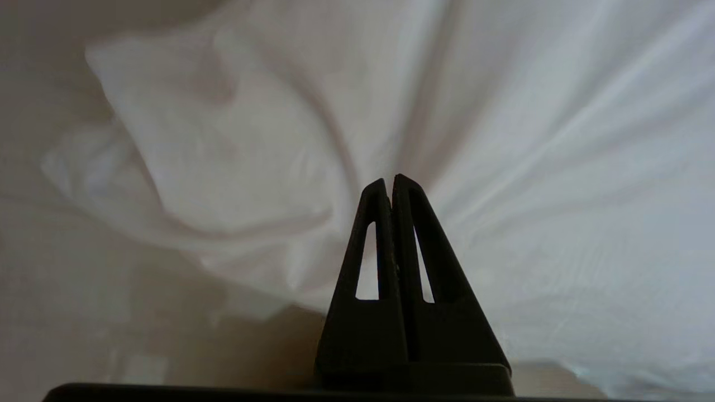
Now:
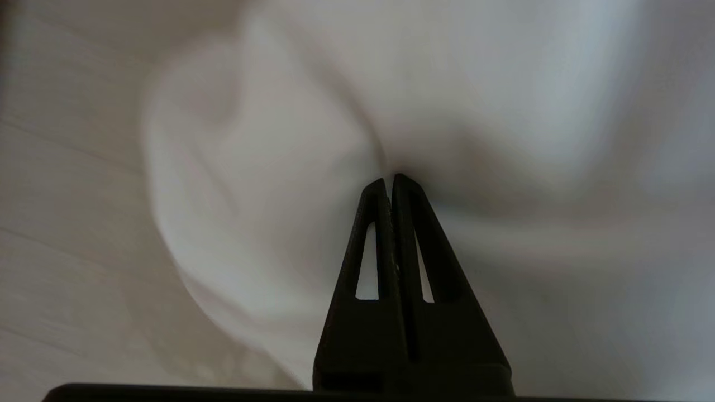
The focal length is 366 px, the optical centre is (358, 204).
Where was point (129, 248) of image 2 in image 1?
out of view
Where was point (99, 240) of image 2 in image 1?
out of view
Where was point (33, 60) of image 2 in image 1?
out of view
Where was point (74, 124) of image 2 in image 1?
out of view
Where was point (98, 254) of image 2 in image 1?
out of view
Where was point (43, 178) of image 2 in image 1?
out of view
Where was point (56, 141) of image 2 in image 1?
out of view
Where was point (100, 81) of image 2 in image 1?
out of view
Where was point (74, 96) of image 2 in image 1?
out of view
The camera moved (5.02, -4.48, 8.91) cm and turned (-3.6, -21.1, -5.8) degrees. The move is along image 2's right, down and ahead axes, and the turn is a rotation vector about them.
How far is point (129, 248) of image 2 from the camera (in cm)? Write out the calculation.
In image 1: out of view, so can't triangulate
Depth ≈ 66.9 cm
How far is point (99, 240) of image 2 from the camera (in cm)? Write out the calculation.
In image 1: out of view, so can't triangulate
Depth ≈ 66.7 cm
